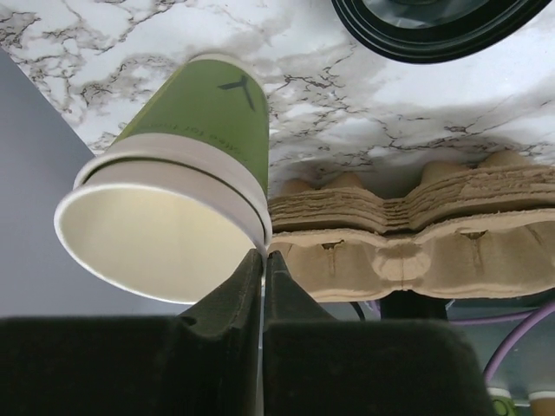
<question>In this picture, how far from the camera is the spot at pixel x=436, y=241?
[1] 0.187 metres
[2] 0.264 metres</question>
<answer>2</answer>
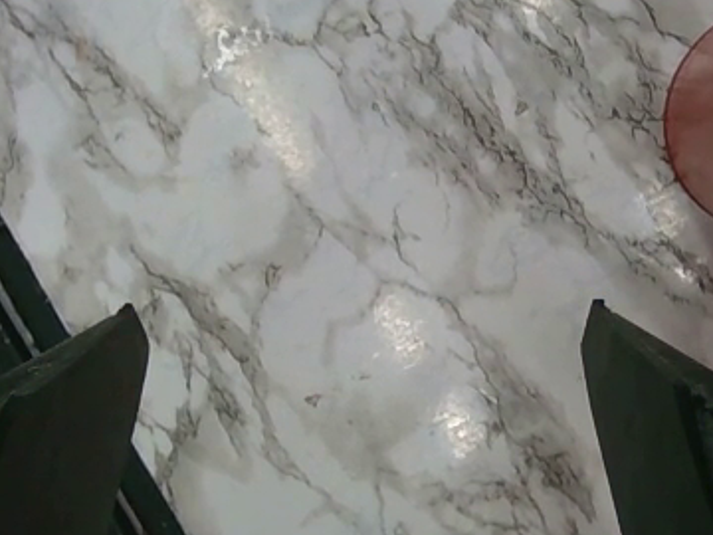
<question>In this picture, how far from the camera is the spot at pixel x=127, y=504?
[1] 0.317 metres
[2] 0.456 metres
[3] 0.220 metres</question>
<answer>2</answer>
